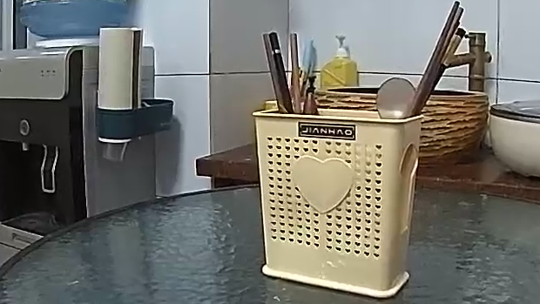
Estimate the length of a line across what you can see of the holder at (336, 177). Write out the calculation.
Actual size ≈ 15.9 cm
Edges: (324, 286), (338, 113)
Size in the image = sqrt((338 - 324)^2 + (286 - 113)^2) = 174 px
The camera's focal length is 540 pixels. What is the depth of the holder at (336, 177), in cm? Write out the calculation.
Depth = focal length * actual size / size in the image = 540 * 15.9 / 174 = 49.3 cm
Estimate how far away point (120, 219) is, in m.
0.707
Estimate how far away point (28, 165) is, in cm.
113.8
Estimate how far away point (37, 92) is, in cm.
102.8
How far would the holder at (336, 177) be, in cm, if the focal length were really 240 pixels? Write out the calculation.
Depth = focal length * actual size / size in the image = 240 * 15.9 / 174 = 21.9 cm
